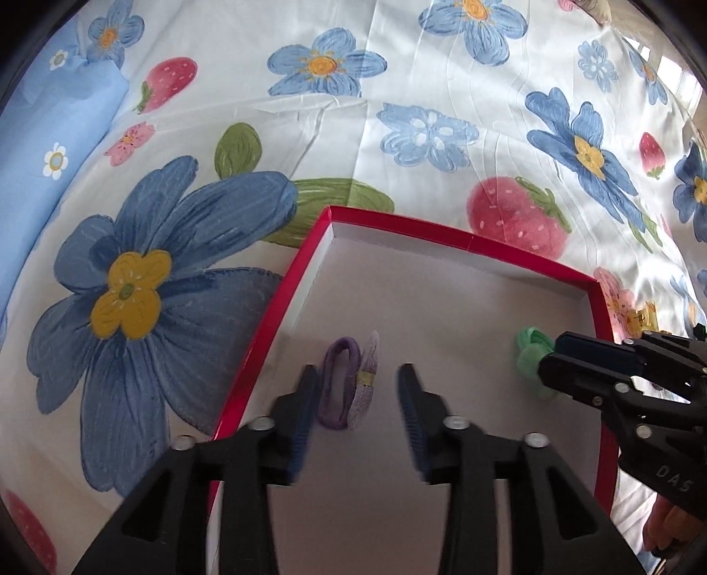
(1) Estimate the camera's range to the spot at pixel [395, 162]. Use centimetres. Answer in a sentence.
Solution: The depth is 23.1 centimeters.
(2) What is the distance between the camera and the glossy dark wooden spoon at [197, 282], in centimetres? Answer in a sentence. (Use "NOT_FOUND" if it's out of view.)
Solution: NOT_FOUND
